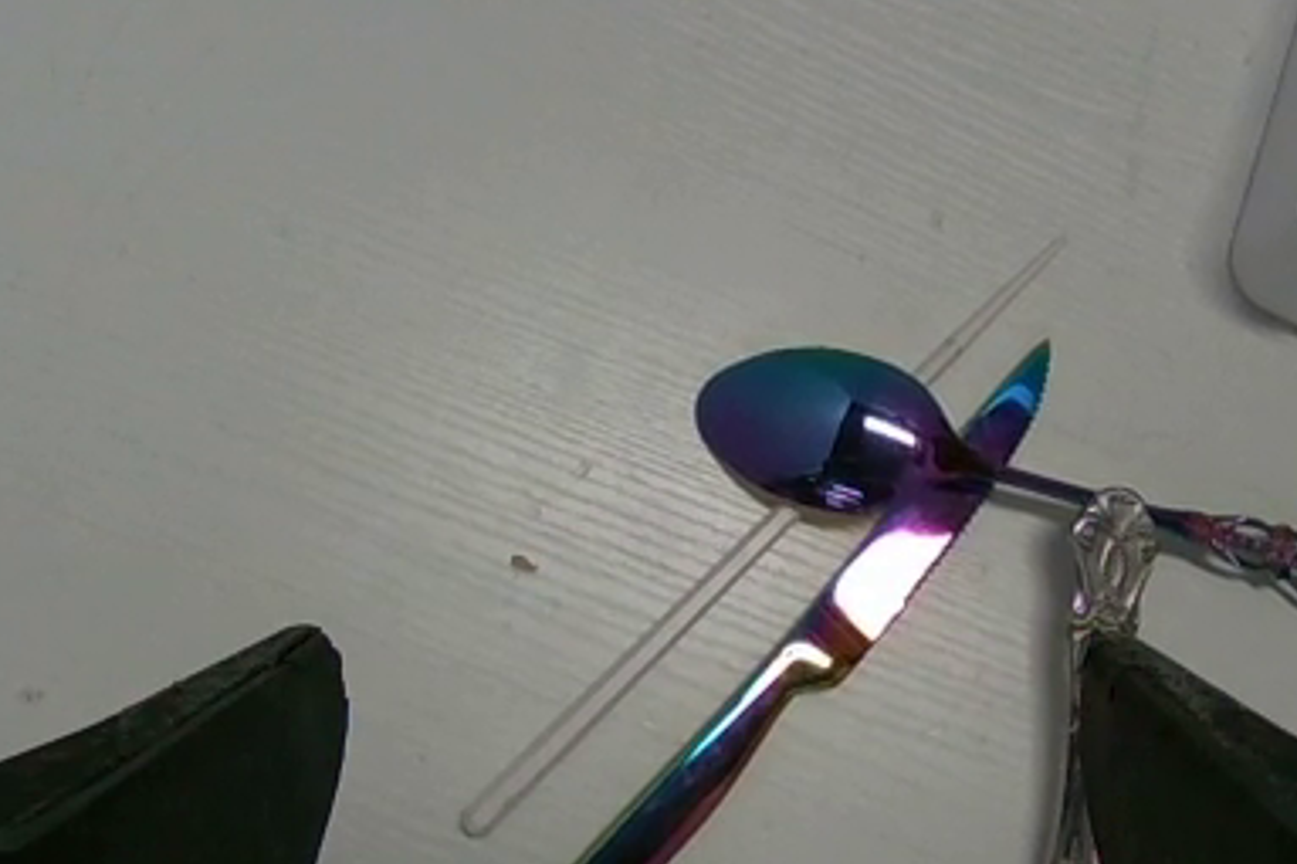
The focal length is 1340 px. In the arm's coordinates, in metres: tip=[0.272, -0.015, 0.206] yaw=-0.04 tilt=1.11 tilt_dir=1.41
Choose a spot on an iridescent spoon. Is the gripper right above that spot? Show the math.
Iridescent spoon: at (821, 428)
Going straight down, the gripper lands at: (555, 733)
Offset right in the image ≈ 0.066 m
Offset up in the image ≈ 0.080 m
Image right, in the arm's axes = (cos(yaw), sin(yaw)) = (cos(-0.04), sin(-0.04)) = (0.999, -0.040)
Image up, in the arm's axes = (-sin(yaw), cos(yaw)) = (0.040, 0.999)
Move = offset right × image right + offset up × image up = 0.066 × (0.999, -0.040) + 0.080 × (0.040, 0.999) = (0.069, 0.077) m
Goal = tip + move = (0.272, -0.015) + (0.069, 0.077) = (0.341, 0.062) m
Distance to move = √(0.069² + 0.077²) = 0.103 m
Lined up (within 0.02 m)? 0.103 ≥ 0.02, so no
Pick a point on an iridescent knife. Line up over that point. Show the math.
Iridescent knife: at (932, 513)
Going straight down, the gripper lands at: (555, 733)
Offset right in the image ≈ 0.100 m
Offset up in the image ≈ 0.060 m
Image right, in the arm's axes = (cos(yaw), sin(yaw)) = (cos(-0.04), sin(-0.04)) = (0.999, -0.040)
Image up, in the arm's axes = (-sin(yaw), cos(yaw)) = (0.040, 0.999)
Move = offset right × image right + offset up × image up = 0.100 × (0.999, -0.040) + 0.060 × (0.040, 0.999) = (0.102, 0.056) m
Goal = tip + move = (0.272, -0.015) + (0.102, 0.056) = (0.374, 0.041) m
Distance to move = √(0.102² + 0.056²) = 0.116 m
Lined up before the move (within 0.02 m)? 0.116 ≥ 0.02, so no
